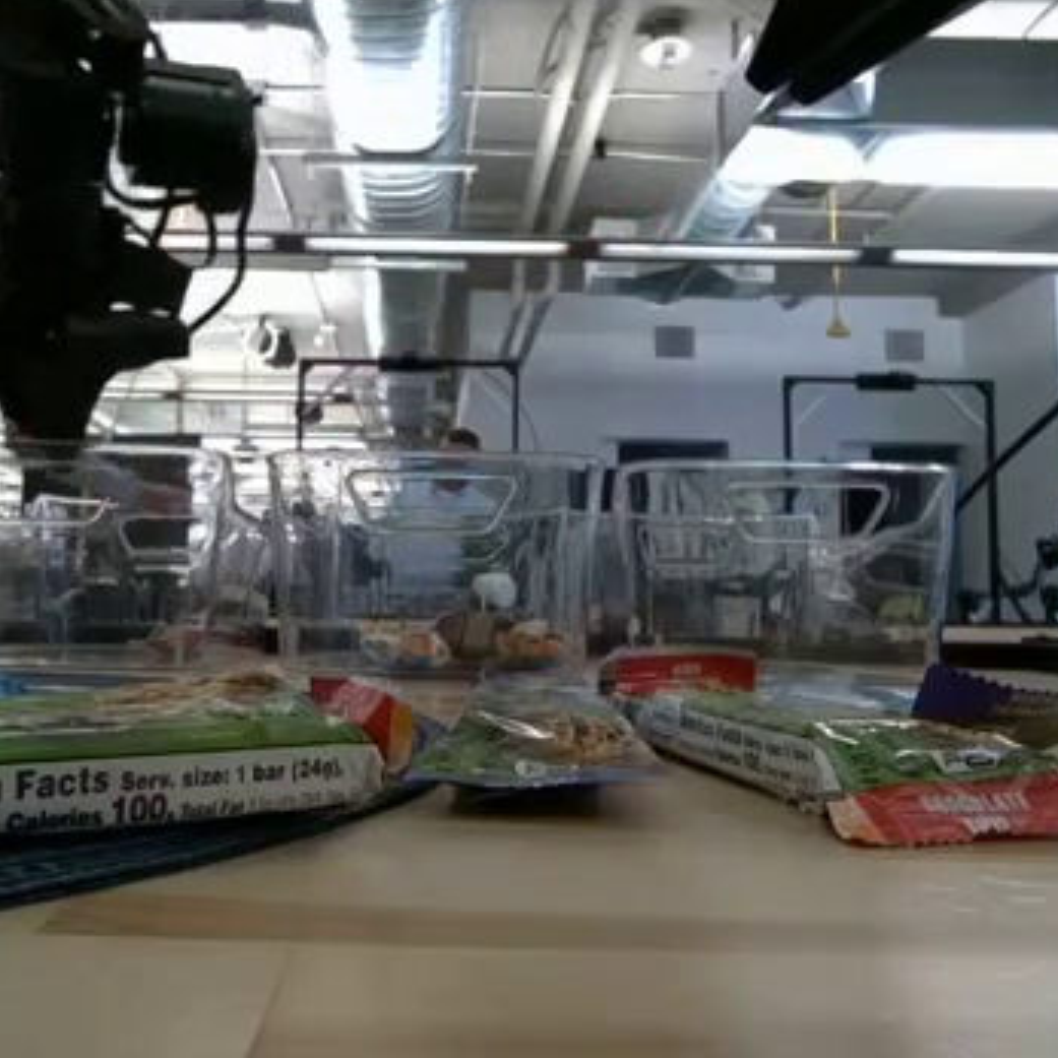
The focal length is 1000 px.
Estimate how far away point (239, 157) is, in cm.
53.3
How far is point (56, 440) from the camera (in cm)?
54.5
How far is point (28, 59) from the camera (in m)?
0.484
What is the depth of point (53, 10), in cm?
49.0
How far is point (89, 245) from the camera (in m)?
0.521
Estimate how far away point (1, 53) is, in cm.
48.1
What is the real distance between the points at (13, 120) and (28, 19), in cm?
5.2
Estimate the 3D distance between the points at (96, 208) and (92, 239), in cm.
1.6
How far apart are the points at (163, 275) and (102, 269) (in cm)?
3.9
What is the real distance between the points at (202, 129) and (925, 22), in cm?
33.7
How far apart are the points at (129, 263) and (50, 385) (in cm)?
8.0
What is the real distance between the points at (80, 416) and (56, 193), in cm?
11.8
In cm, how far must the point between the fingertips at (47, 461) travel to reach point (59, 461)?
1.7
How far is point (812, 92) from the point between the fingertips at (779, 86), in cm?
2.6
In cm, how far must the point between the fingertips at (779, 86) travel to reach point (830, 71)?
2.9
